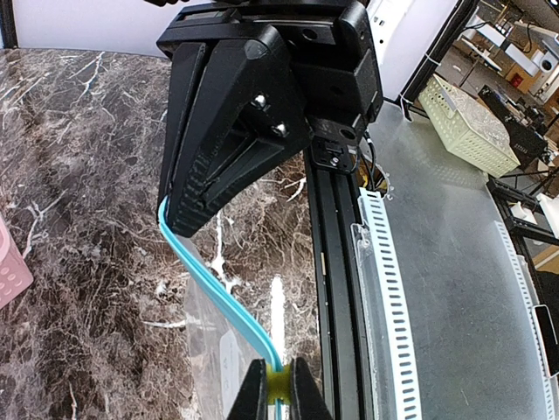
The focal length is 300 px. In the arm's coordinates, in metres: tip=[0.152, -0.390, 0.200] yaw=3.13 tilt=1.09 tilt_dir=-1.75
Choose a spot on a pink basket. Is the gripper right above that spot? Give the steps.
Pink basket: pixel (16, 277)
Where the gripper would land: (279, 370)
Gap right in the picture ~ -0.219 m
Gap up in the picture ~ 0.069 m
Picture right, in the arm's axes = (cos(yaw), sin(yaw)) = (cos(3.13), sin(3.13)) = (-1.000, 0.012)
Picture up, in the arm's axes = (-sin(yaw), cos(yaw)) = (-0.012, -1.000)
Move = gap right * picture right + gap up * picture up = -0.219 * (-1.000, 0.012) + 0.069 * (-0.012, -1.000) = (0.218, -0.072) m
Goal = tip + move = (0.152, -0.390) + (0.218, -0.072) = (0.370, -0.462) m
Distance to move = sqrt(0.218**2 + (-0.072)**2) = 0.230 m
Lined up (within 0.02 m)? 0.230 >= 0.02, so no
